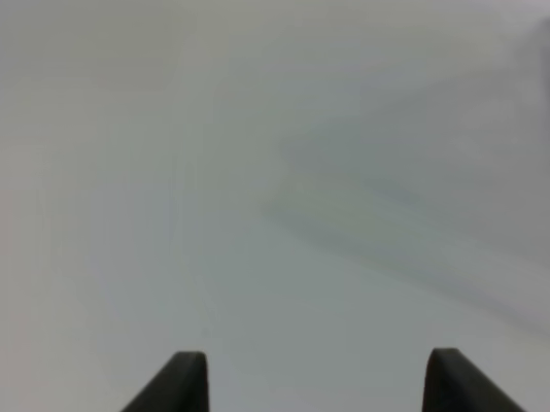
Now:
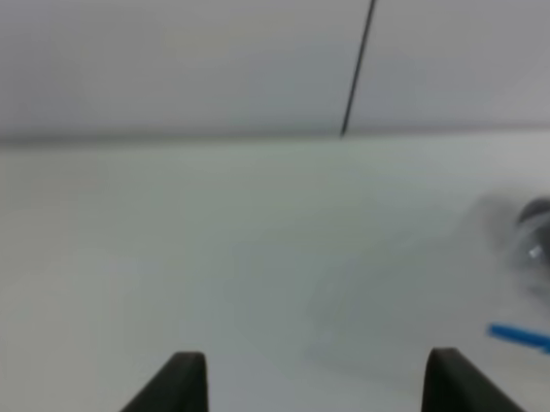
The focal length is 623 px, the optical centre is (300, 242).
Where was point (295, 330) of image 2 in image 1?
[260, 192]
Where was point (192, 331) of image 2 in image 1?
[83, 175]
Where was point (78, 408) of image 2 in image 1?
out of view
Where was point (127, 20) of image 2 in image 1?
out of view
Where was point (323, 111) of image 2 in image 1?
out of view
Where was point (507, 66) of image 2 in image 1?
out of view
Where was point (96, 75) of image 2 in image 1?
out of view
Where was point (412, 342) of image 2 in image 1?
[441, 230]
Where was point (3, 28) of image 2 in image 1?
out of view
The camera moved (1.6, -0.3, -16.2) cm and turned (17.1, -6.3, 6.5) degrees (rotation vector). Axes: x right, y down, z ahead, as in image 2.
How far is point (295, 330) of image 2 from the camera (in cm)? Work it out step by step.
Same point in image 1: (260, 192)
Lens distortion: small
Corrected for the turn = (260, 192) rotated by (-17.1, 6.3, -6.5) degrees = (334, 381)
Shift in y = 381 − 330 = 51 px
Pixels from centre = 381 − 242 = 139 px
Depth = (focal length × move down − pixels from centre × move ahead) / shift = (623 × (-0.3) − 139 × (-16.2)) / 51 = (-186.9 − (-2251.8)) / 51 = 2064.9 / 51 = 40.5 cm
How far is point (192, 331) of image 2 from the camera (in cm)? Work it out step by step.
Same point in image 1: (83, 175)
Lens distortion: small
Corrected for the turn = (83, 175) rotated by (-17.1, 6.3, -6.5) degrees = (159, 383)
Shift in y = 383 − 331 = 52 px
Pixels from centre = 383 − 242 = 141 px
Depth = (focal length × move down − pixels from centre × move ahead) / shift = (623 × (-0.3) − 141 × (-16.2)) / 52 = (-186.9 − (-2284.2)) / 52 = 2097.3 / 52 = 40.3 cm
